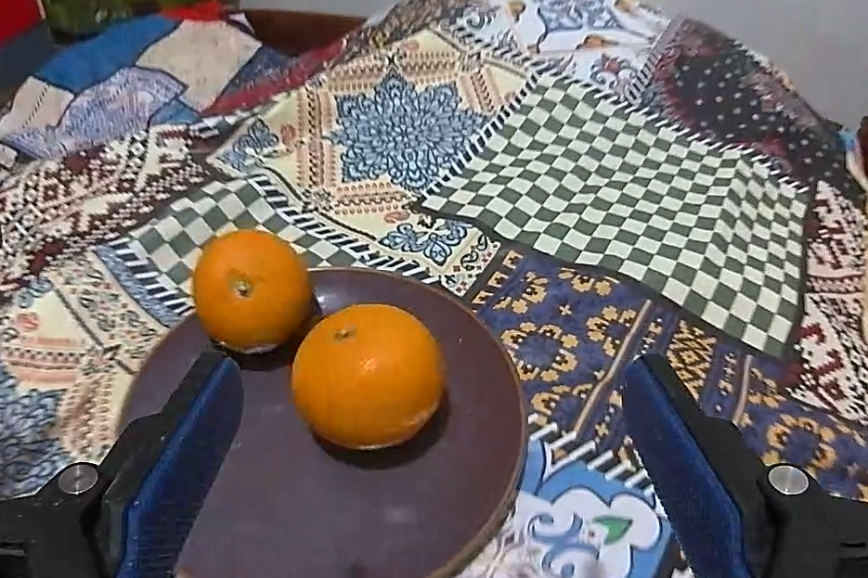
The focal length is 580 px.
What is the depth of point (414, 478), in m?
0.24
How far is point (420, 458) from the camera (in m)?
0.24
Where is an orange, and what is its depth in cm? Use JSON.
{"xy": [370, 370], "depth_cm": 22.9}
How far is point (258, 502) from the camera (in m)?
0.23
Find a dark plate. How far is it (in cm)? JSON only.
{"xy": [308, 529], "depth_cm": 21.9}
